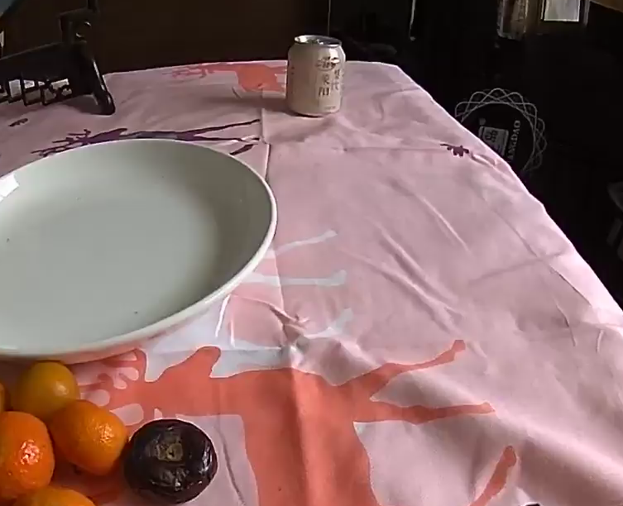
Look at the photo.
excess range of the drink can at (315, 74) relative to the spot at (459, 211): 14.0 centimetres
excess range of the spot at (567, 109) relative to the spot at (333, 415): 103.4 centimetres
excess range of the spot at (28, 312) relative to the spot at (452, 439): 5.4 centimetres
measured depth of the spot at (618, 22): 114.8 centimetres
the spot at (2, 19) distance from viewpoint: 51.1 centimetres
